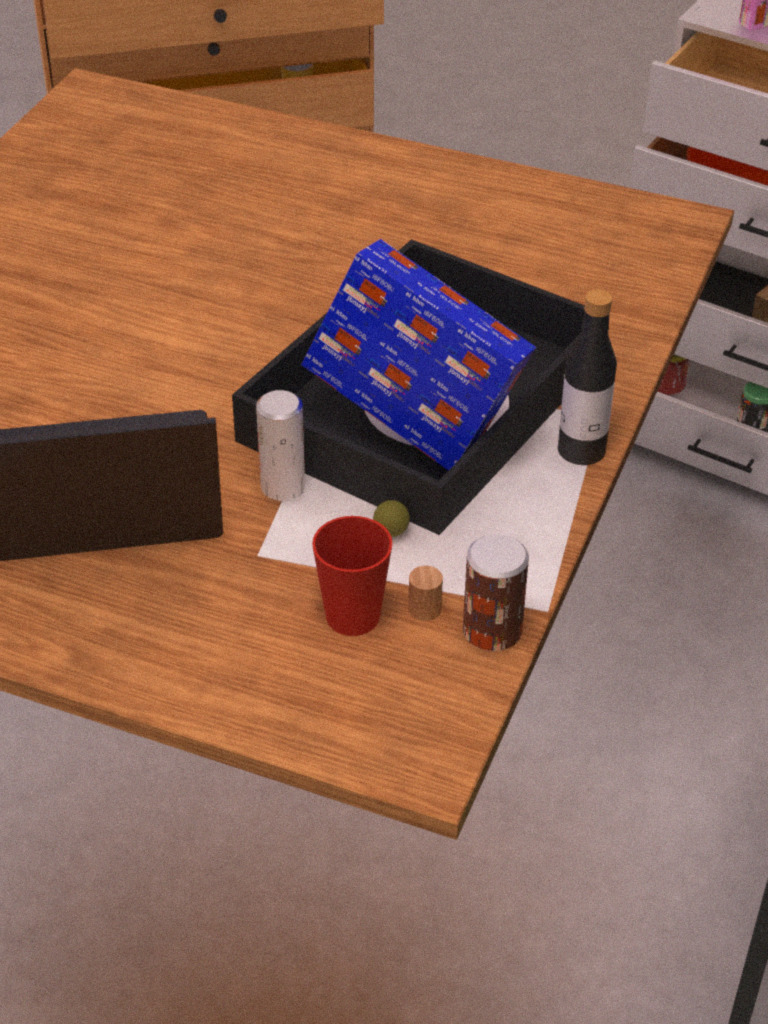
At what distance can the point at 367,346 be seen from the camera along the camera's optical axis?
2039 millimetres

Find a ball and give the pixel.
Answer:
[392, 517]

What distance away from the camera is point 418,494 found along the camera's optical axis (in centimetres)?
200.4

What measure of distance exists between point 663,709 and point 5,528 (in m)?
1.464

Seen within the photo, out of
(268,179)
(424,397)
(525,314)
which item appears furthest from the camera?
(268,179)

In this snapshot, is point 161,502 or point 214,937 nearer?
point 161,502

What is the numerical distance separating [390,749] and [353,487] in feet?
1.275

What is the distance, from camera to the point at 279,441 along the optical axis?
199.7 cm

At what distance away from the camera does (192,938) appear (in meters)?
2.691

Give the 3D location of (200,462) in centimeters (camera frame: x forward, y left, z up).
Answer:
(190.2, 20.2, 5.4)

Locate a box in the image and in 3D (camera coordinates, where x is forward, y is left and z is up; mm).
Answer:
[416, 354], at (2014, -38, 183)

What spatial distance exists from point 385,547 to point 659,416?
5.529 feet

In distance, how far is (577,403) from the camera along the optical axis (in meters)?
2.056

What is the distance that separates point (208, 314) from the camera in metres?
2.339

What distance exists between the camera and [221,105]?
107.87 inches

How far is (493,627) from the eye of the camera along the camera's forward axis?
1864mm

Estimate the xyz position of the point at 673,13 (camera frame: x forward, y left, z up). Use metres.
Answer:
(4.917, -0.823, 1.417)

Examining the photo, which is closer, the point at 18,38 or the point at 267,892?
the point at 267,892

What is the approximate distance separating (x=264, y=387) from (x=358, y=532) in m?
0.322
